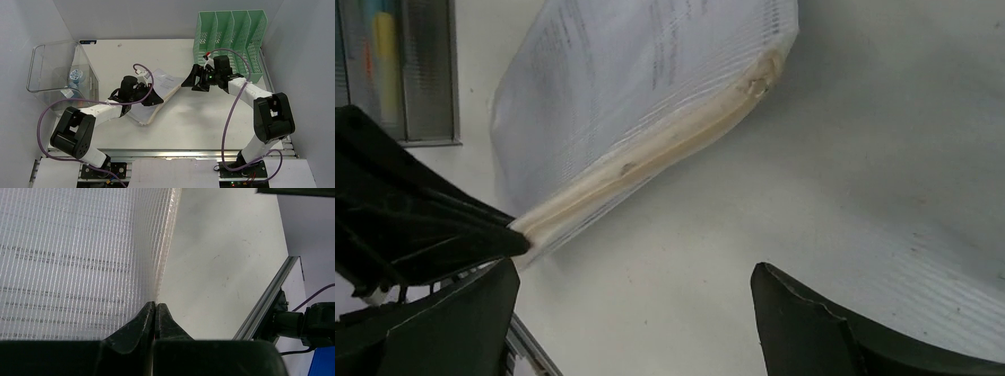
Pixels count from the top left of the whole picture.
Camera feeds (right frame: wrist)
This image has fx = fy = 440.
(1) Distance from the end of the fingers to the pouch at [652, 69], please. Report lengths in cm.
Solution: 16.5cm
